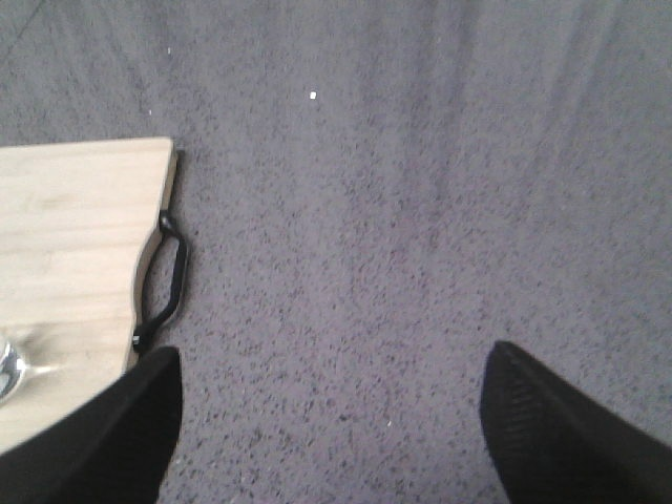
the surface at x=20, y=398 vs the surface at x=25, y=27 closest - The surface at x=20, y=398.
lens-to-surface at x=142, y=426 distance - 9.4 cm.
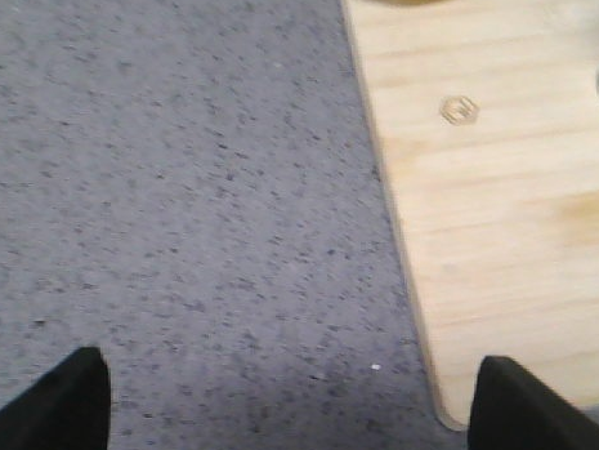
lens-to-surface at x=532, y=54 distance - 31.2 cm.
